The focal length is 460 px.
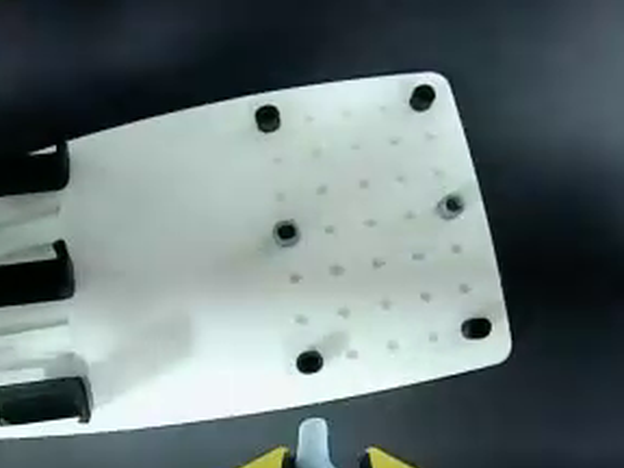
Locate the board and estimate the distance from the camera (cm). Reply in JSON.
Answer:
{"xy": [174, 217], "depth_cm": 22.3}

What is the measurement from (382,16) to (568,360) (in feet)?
0.744

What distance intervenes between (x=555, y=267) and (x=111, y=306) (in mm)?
233

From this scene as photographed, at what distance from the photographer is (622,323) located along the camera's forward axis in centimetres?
21.6

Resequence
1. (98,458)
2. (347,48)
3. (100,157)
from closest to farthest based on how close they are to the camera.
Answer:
(98,458)
(100,157)
(347,48)

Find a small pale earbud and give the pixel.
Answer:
[317,443]

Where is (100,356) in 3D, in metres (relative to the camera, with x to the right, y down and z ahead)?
(-0.107, 0.059, 0.208)

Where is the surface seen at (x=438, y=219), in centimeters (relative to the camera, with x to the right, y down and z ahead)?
(6.2, -0.8, 22.2)

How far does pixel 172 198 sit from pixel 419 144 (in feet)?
0.421

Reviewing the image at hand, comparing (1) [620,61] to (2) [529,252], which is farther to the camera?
(1) [620,61]

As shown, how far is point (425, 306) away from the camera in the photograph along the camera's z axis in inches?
8.38

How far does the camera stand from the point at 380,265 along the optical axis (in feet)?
0.712

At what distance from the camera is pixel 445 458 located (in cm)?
20.2

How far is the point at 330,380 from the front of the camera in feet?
0.676

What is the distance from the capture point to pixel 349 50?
250 mm

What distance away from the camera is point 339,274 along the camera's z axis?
0.216m

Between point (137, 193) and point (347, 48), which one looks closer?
point (137, 193)

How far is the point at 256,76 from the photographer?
24.7 cm

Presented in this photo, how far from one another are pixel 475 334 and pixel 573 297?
6.7 cm
